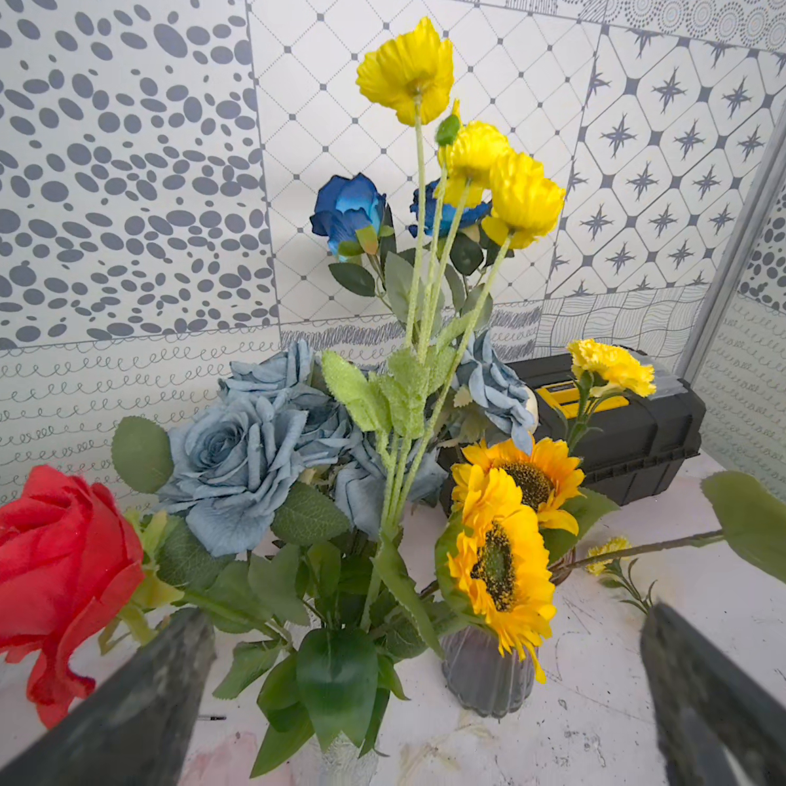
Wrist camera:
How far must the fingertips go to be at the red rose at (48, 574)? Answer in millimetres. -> 139 millimetres
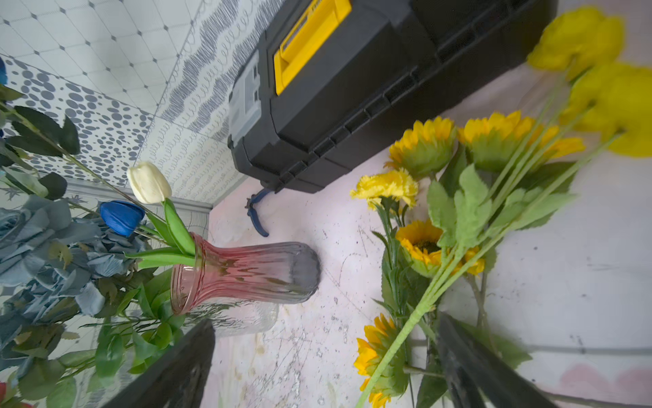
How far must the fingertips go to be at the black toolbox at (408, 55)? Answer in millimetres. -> 241 millimetres
